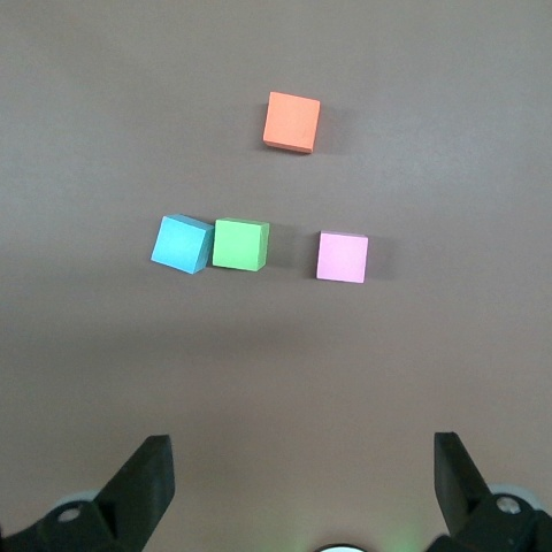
Prompt: If the pink block located at column 343, row 252 were knocked directly away from the green block located at column 240, row 240, would it slide toward the left or right edge of the picture?
Response: Right.

Prompt: If this shot were displayed unmirrored, unlike a selfie preview, is the pink block located at column 343, row 252 on the right or left of the green block located at column 240, row 240?
Response: Right.

